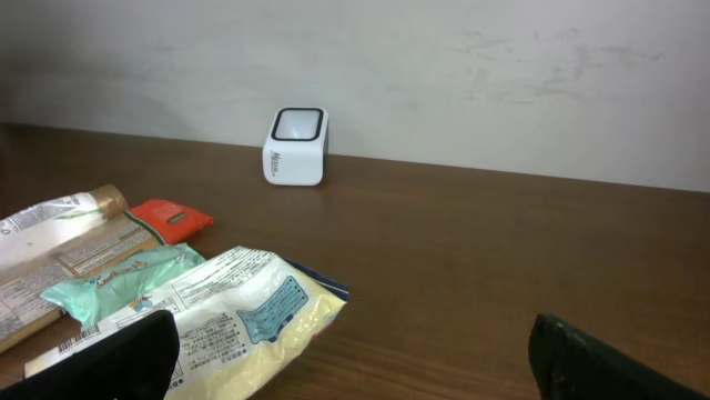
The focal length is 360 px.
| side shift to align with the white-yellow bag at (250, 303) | 8 cm to the left. |
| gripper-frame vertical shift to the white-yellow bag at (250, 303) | 13 cm down. |
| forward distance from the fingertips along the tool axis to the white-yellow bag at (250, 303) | 16 cm. |
